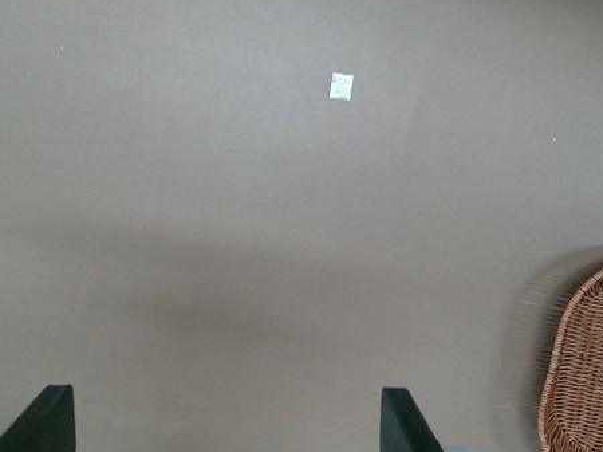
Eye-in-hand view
Prompt: does the spot at column 375, row 314 exceed 30 centimeters in distance from the camera
(Y/N)
Response: Y

Prompt: Estimate depth: the spot at column 433, row 171. (in centimetres)
Response: 60.9 centimeters

Prompt: How far is the spot at column 32, row 260 from the spot at column 375, row 314, in centimetres?
Response: 40.6 centimeters

Prompt: depth check: the spot at column 564, row 252 vs the spot at column 213, row 52, which is farther
Response: The spot at column 564, row 252

Prompt: Need depth of the spot at column 51, row 326 from the camera. (in centimetres)
Response: 59.0 centimeters

Prompt: Work out how far the spot at column 32, row 260 is from the camera's viewpoint. (in centimetres)
Response: 57.5 centimeters

